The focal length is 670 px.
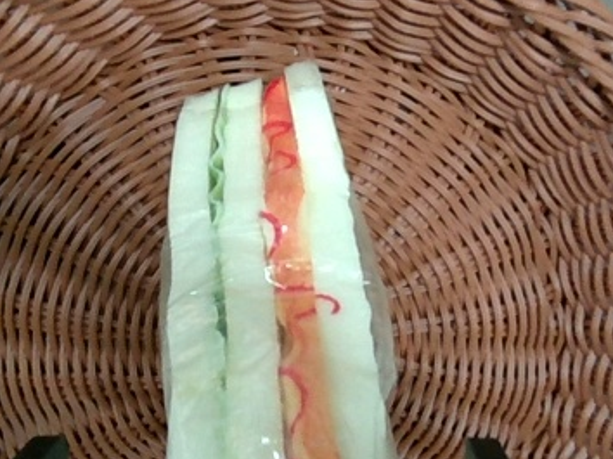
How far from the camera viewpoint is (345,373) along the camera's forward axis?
149mm

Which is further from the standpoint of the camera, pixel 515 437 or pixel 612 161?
pixel 515 437

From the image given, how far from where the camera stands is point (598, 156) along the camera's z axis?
212 mm

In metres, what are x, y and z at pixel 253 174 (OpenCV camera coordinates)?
(-0.014, -0.015, 0.178)

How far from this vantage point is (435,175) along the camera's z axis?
238 mm

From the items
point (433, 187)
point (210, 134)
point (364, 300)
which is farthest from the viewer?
point (433, 187)

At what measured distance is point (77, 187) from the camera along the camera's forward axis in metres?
0.24

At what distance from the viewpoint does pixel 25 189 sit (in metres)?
0.23

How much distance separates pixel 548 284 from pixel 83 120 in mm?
176

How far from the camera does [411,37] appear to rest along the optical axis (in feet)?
0.72

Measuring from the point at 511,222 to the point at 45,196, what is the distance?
0.17m

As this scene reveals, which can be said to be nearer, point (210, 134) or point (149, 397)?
point (210, 134)

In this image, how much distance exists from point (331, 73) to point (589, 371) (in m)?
0.14

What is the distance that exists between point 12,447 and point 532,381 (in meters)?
0.19

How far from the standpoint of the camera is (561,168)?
226 millimetres

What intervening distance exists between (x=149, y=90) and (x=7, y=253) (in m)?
0.08

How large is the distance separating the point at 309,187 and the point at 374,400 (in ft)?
0.19

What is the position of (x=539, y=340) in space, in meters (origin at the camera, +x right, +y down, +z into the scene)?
(0.087, 0.041, 0.248)

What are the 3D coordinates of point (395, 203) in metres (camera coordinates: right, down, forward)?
(0.032, -0.009, 0.237)

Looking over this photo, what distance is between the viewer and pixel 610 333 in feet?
0.76

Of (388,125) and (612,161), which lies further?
(388,125)

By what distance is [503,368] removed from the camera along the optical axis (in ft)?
0.81

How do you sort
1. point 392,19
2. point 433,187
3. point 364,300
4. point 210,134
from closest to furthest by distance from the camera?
point 364,300 < point 210,134 < point 392,19 < point 433,187
